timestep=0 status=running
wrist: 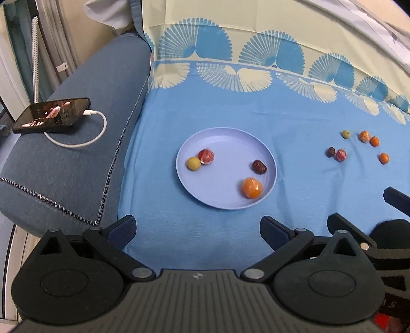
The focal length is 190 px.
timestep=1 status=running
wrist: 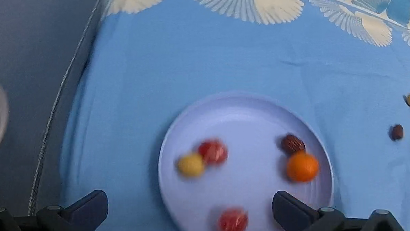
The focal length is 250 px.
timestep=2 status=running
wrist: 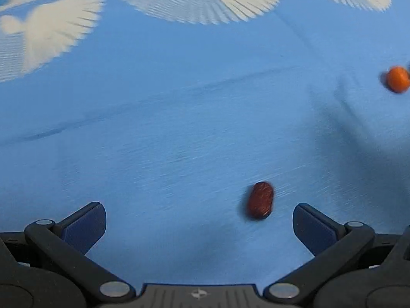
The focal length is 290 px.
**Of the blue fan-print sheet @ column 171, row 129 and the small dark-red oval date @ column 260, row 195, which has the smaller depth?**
The small dark-red oval date

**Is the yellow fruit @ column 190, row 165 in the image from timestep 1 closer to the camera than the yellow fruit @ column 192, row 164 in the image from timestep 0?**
Yep

